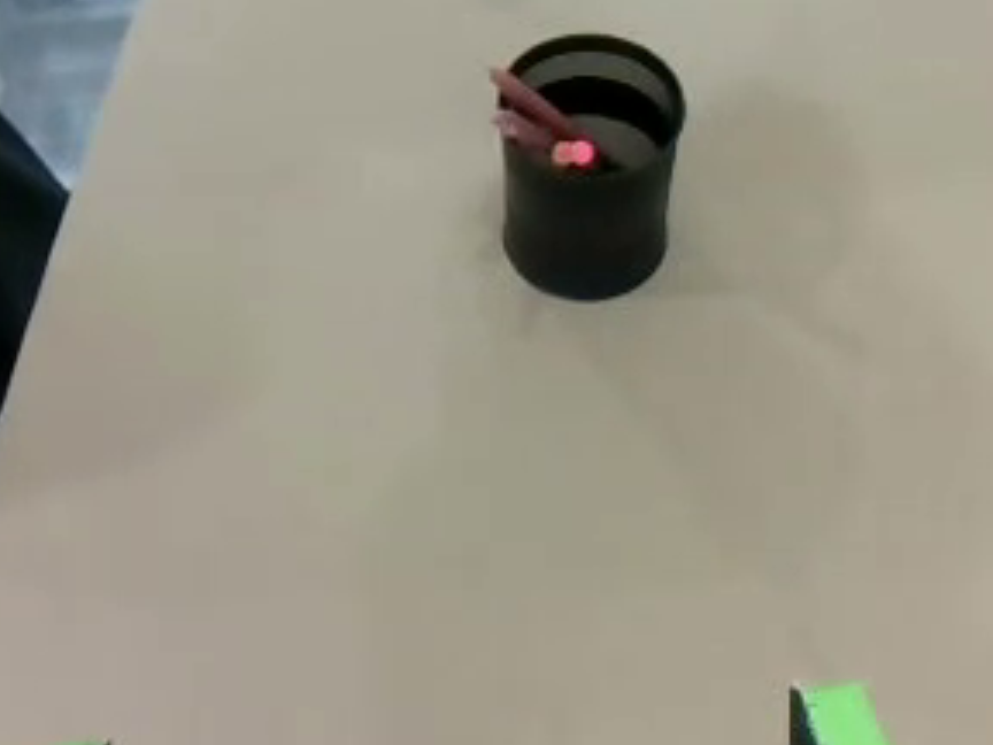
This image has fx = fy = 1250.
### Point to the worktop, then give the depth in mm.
(711, 584), 530 mm

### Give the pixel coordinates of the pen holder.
(587, 225)

